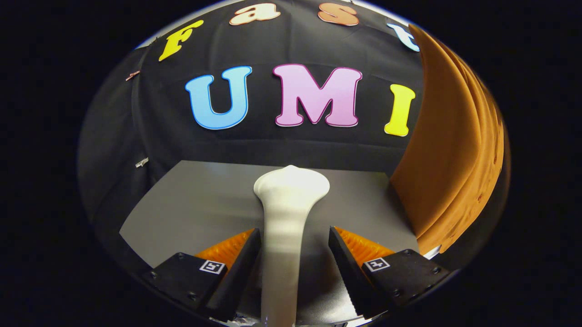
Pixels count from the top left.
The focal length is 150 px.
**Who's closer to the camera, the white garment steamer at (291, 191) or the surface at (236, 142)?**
The white garment steamer at (291, 191)

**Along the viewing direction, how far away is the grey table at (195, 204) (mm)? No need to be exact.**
About 213mm

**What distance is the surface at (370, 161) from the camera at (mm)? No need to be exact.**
About 683mm

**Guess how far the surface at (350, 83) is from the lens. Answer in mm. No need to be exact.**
About 462mm

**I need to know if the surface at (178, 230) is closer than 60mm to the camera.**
No

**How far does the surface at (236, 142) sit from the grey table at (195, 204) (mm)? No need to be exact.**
About 473mm

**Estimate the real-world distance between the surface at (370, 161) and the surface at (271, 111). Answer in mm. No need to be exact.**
About 544mm

